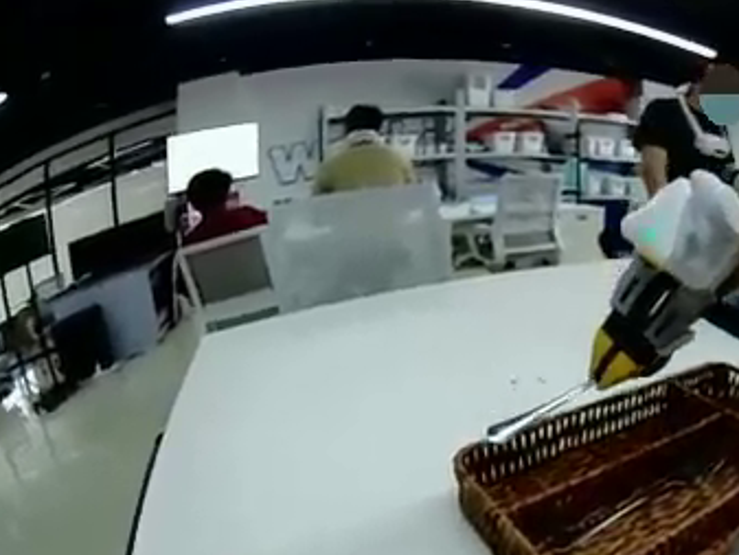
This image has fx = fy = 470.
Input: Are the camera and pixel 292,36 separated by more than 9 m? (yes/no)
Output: No
